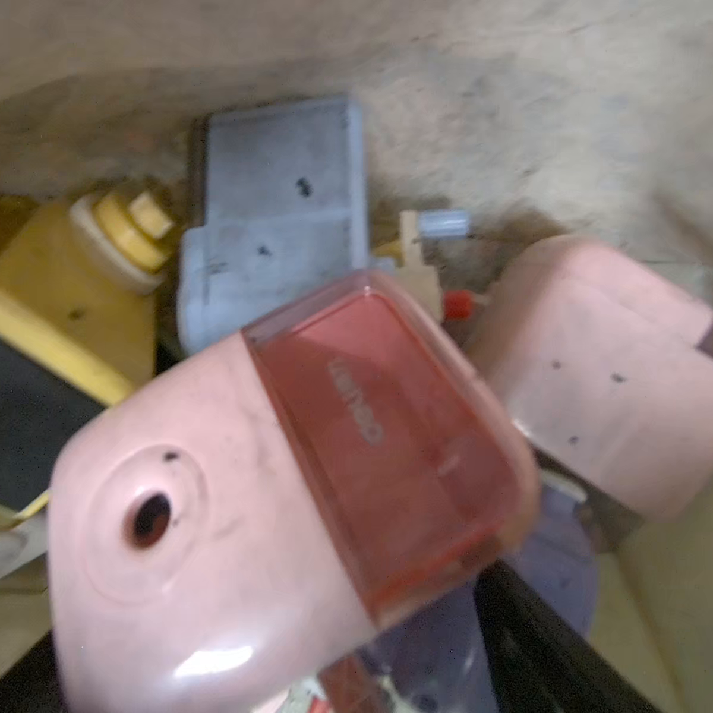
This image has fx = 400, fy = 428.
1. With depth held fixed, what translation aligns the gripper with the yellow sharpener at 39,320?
left by 6.0 cm and up by 5.5 cm
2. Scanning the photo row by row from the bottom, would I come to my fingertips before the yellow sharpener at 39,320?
yes
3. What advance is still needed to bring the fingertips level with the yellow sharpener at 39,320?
approx. 1.7 cm
